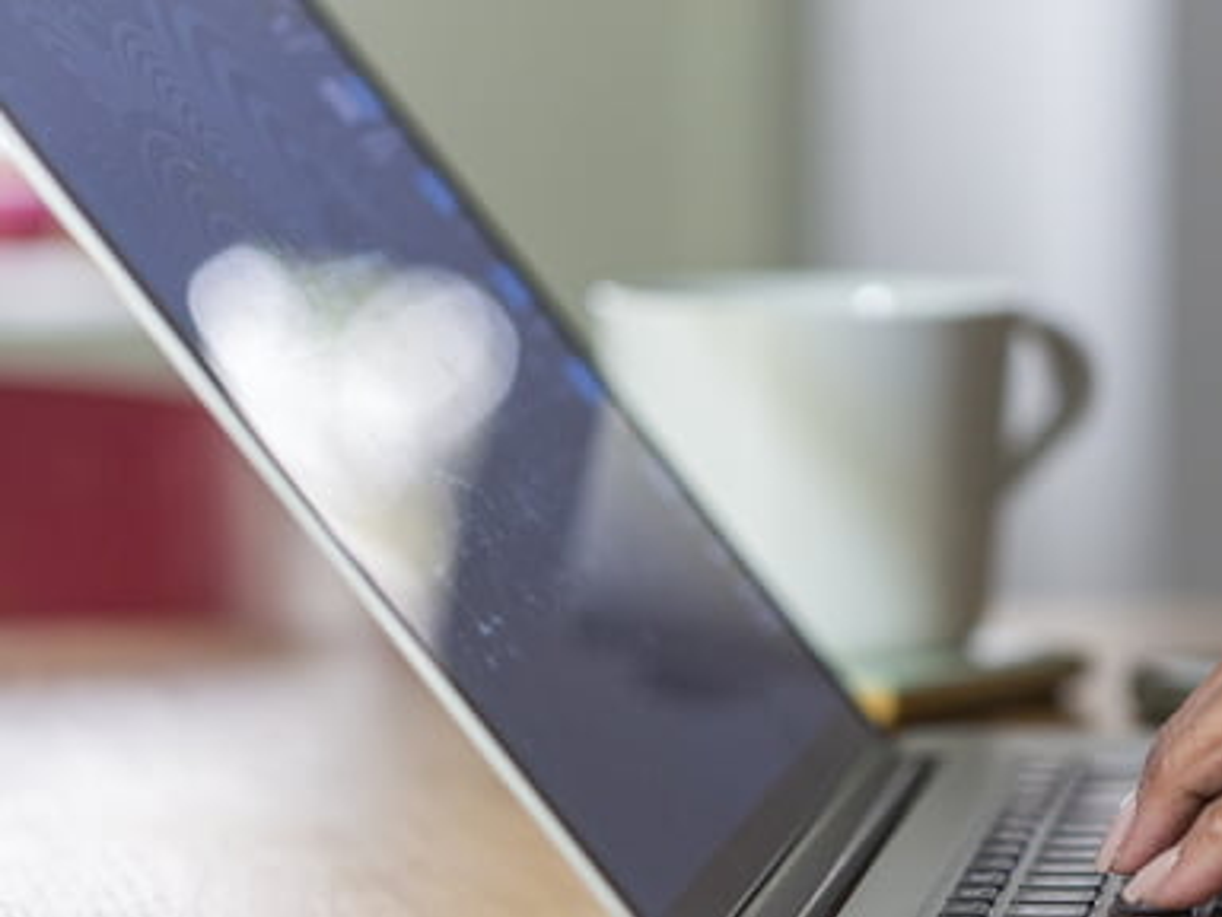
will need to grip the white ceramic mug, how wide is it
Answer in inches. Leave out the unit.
3.0
